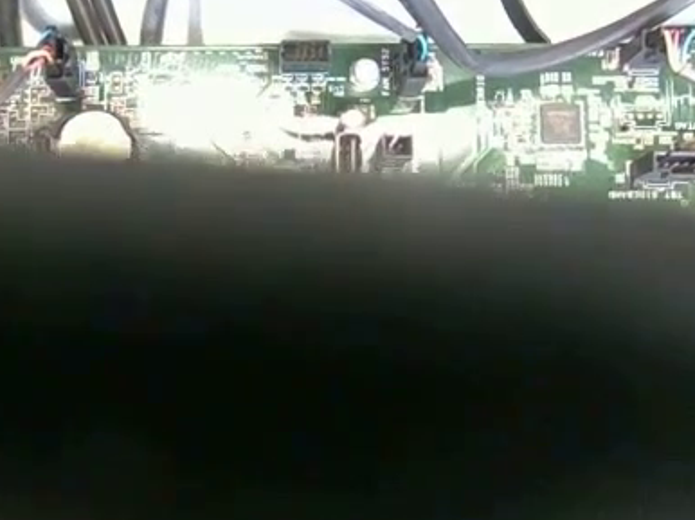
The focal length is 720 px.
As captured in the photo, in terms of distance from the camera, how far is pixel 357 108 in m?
0.195

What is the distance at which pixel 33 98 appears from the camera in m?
0.185

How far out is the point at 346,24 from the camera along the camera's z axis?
211 millimetres

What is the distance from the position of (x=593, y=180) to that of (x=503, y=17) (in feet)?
0.178

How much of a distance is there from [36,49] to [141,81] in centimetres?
2.9

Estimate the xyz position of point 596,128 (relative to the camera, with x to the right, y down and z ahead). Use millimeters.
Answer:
(65, -34, 202)

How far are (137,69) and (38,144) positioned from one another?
0.109 feet

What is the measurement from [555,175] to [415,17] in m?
0.059

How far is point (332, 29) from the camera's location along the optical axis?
21.1 cm

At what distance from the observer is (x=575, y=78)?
0.667ft

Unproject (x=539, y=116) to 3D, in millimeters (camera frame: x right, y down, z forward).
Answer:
(50, -38, 201)

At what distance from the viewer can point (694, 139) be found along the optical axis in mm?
204

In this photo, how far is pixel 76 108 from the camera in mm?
186

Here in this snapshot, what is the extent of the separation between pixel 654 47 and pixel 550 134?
0.102 feet

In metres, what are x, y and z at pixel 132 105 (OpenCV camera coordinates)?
(-0.057, -0.041, 0.188)

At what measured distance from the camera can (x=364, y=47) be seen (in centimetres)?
19.9

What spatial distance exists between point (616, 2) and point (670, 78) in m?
0.031

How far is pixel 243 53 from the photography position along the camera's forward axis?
194 millimetres
